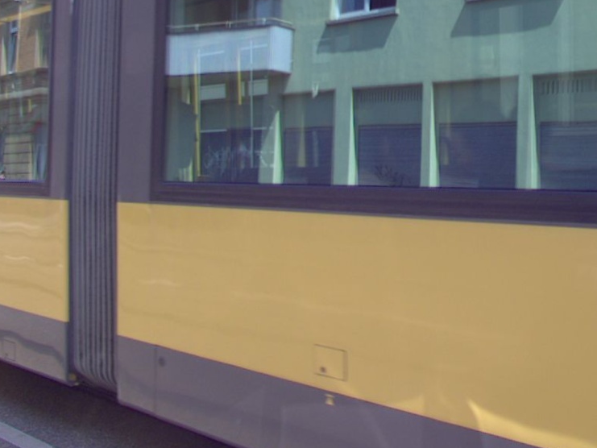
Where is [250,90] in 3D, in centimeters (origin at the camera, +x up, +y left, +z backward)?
(53, 19, -325)

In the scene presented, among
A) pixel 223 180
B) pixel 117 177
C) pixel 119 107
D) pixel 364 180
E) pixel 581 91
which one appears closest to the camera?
pixel 581 91

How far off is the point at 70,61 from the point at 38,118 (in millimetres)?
4773

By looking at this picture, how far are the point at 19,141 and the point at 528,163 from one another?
359 centimetres

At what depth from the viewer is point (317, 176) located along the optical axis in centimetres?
297

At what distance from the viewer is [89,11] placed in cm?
454

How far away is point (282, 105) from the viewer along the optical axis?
3355 millimetres

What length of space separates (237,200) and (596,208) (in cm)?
155

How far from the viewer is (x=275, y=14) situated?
10.4 ft

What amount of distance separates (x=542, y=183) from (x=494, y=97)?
0.32 meters

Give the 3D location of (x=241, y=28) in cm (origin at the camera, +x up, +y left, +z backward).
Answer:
(78, 23, -327)

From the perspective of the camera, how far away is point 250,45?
3.19 m

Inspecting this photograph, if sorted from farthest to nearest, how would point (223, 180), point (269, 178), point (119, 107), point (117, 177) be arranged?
point (119, 107), point (117, 177), point (223, 180), point (269, 178)

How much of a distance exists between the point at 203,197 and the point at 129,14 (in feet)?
3.25

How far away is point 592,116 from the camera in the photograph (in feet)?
7.67

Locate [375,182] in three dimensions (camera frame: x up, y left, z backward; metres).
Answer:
(0.15, -0.28, -2.90)

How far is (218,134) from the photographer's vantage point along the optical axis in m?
3.38

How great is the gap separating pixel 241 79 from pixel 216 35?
10.0 inches

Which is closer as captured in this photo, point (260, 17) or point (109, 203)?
point (260, 17)

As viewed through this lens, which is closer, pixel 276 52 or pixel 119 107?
pixel 276 52

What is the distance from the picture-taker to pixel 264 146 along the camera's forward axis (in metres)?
3.14

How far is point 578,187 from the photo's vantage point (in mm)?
2205

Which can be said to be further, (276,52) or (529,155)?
(276,52)
